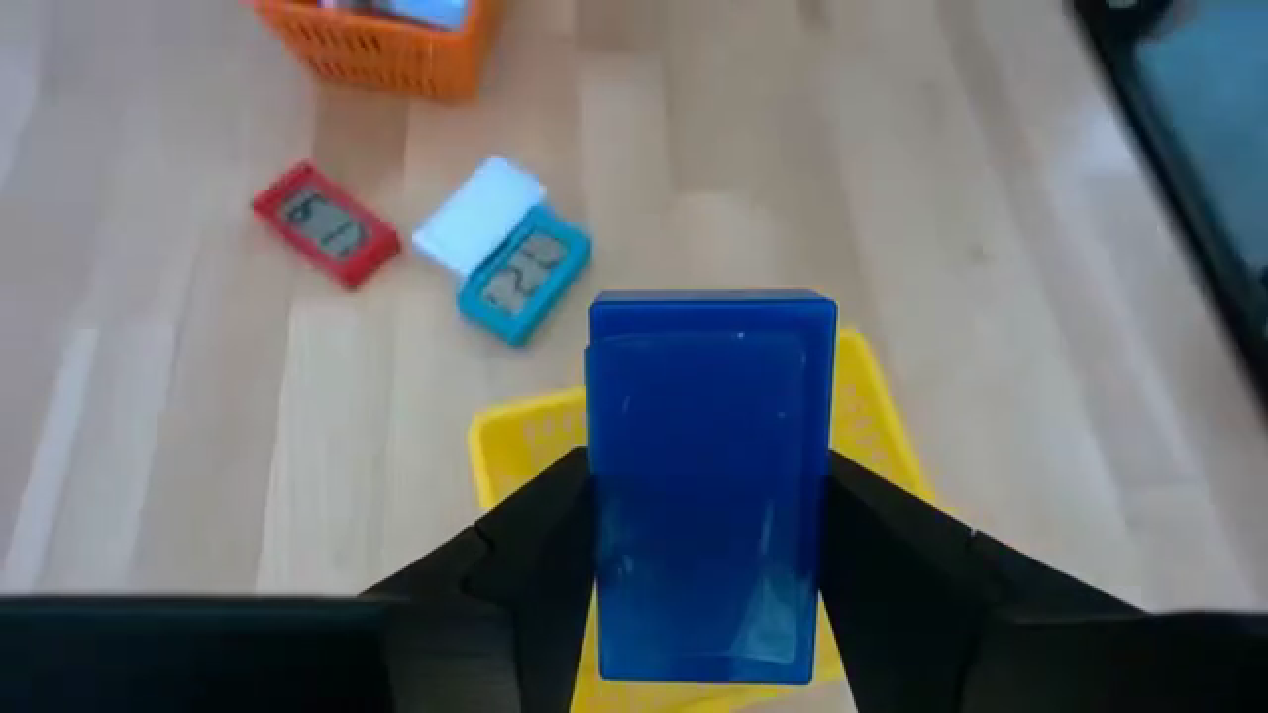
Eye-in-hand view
<question>is a 2 cm opening between the fingers wide enough for the red digital timer?</question>
<answer>Nope</answer>
<question>I'm trying to figure out the layout here. Is the red digital timer on the left or the right of the blue block at (706, 359) in the photo?</question>
<answer>Left</answer>
<question>To be at the blue block at (706, 359), must the yellow tray at (526, 432) go farther from the camera or closer to it?</question>
<answer>Closer</answer>
